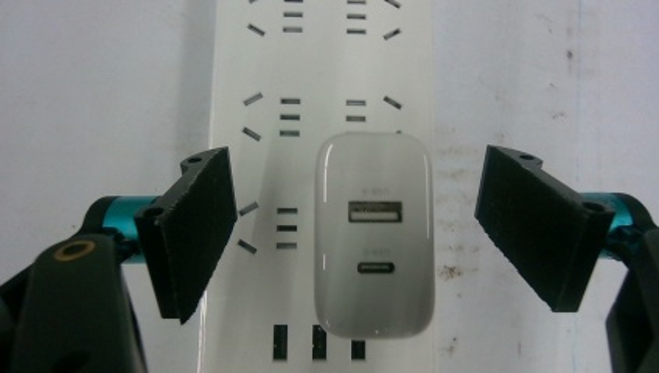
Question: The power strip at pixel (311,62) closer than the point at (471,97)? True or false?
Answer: True.

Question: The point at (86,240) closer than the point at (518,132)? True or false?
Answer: True.

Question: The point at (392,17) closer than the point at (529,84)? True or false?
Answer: True.

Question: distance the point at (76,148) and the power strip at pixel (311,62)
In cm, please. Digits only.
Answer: 11.6

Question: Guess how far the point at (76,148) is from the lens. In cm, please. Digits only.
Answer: 15.5

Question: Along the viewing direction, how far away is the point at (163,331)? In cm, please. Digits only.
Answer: 14.7

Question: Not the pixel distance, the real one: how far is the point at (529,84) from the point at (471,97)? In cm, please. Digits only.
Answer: 3.0

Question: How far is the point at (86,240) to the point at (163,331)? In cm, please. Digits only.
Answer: 9.8

